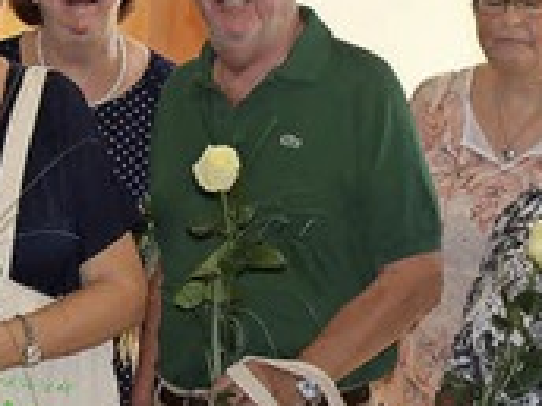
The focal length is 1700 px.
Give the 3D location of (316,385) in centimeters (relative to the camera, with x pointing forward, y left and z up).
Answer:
(263, -7, -28)

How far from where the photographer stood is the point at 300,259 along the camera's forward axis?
2745 millimetres

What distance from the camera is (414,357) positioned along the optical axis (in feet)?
10.6

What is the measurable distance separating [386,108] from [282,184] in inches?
8.0

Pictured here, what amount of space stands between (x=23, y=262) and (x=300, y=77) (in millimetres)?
655

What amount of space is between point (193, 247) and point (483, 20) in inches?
37.5

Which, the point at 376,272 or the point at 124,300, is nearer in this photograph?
the point at 124,300

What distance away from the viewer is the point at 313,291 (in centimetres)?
276

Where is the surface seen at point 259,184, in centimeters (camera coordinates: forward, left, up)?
(276, 2, 3)

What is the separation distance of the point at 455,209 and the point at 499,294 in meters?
0.72

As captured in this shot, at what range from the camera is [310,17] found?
287 centimetres

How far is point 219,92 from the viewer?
9.33ft

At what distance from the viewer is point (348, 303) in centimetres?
275

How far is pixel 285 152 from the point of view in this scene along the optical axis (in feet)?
9.01

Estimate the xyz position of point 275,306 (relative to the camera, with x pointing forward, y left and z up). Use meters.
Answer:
(2.75, -0.01, -0.17)

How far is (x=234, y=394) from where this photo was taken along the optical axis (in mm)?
2601

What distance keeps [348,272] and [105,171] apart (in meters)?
0.53

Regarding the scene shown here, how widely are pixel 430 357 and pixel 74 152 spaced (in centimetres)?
107

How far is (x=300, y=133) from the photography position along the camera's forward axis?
9.01 ft
